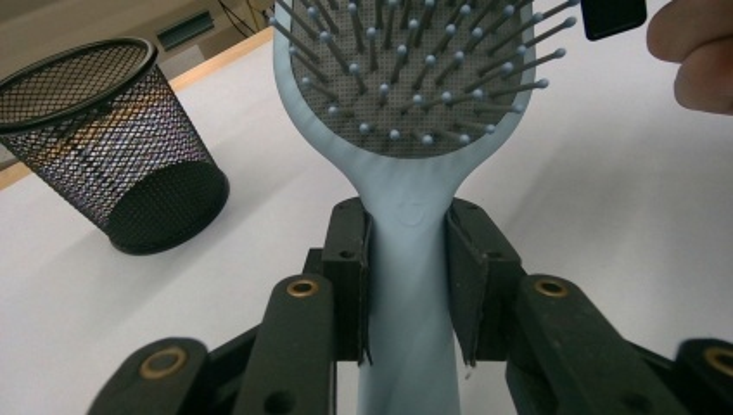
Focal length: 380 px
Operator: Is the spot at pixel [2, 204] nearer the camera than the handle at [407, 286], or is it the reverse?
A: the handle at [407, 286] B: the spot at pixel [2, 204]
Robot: A
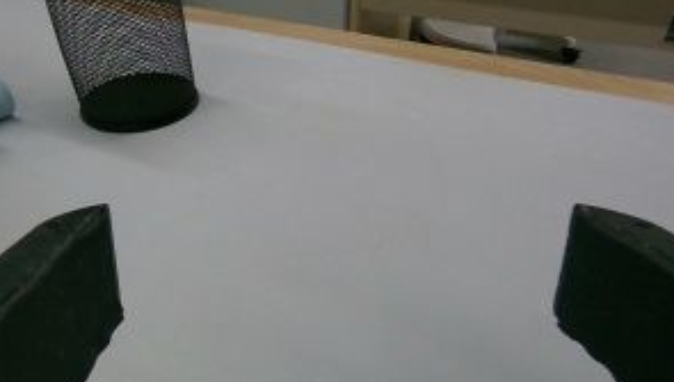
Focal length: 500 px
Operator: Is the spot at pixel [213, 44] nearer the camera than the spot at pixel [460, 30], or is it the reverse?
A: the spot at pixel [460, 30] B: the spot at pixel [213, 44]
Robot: B
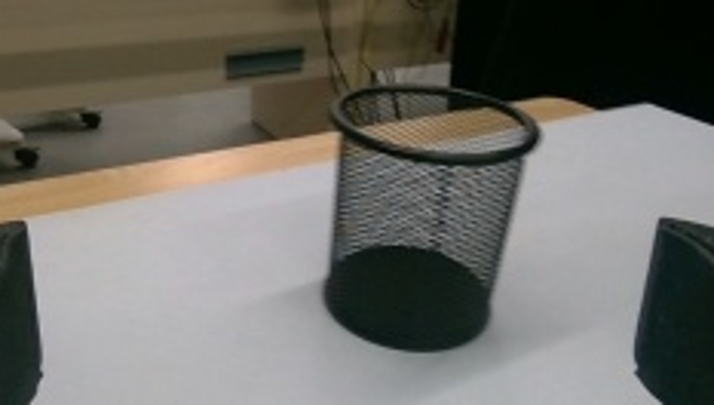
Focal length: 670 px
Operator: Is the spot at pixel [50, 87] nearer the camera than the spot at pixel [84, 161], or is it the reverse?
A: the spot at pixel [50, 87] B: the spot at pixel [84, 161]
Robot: A
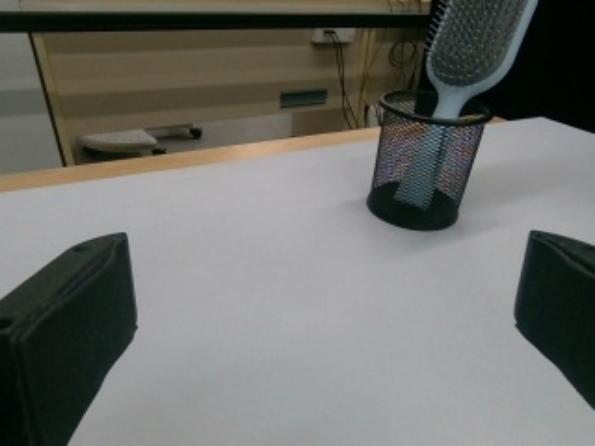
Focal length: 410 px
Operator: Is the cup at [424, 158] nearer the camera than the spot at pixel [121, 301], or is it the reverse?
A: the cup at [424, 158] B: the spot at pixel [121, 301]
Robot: B
